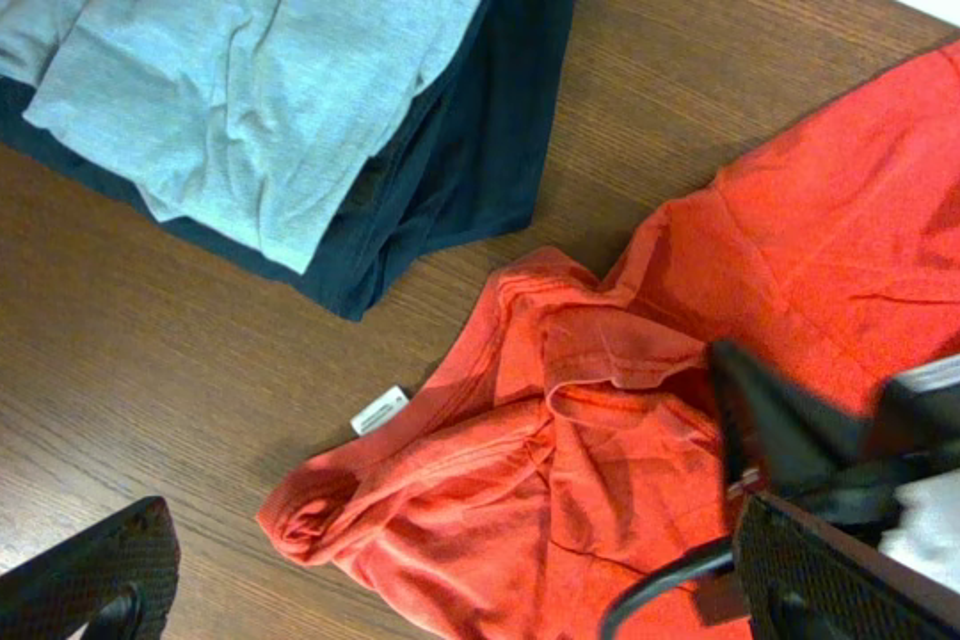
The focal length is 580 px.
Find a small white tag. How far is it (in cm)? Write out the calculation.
Position in the image: (390, 402)
Endpoints: (355, 431), (403, 394)
Apparent size = √((403 - 355)² + (431 - 394)²) = 61 px
Real size ≈ 3.3 cm
Distance = focal length · real size / apparent size = 580 · 3.3 / 61 = 31.4 cm
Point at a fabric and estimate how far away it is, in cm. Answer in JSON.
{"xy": [445, 189], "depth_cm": 28.6}
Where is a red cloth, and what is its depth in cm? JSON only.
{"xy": [532, 488], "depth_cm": 30.5}
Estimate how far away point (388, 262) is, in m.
0.290
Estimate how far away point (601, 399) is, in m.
0.287
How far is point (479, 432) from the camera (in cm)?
29.2
